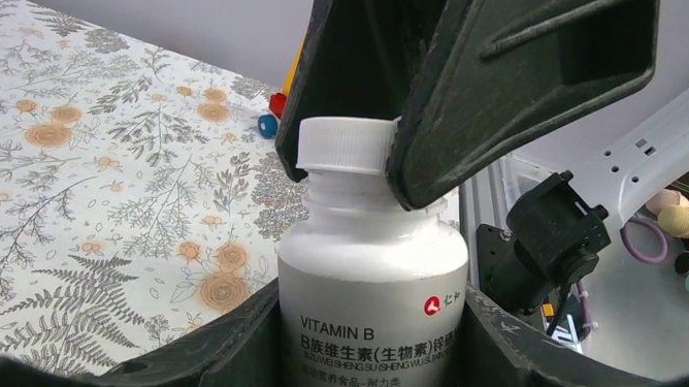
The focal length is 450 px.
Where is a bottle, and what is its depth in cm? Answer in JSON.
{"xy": [372, 258], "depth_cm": 9.8}
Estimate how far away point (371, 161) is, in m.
0.095
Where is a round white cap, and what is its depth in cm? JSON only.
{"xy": [346, 143], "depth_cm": 9.6}
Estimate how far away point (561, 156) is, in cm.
74.5
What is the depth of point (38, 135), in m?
0.459
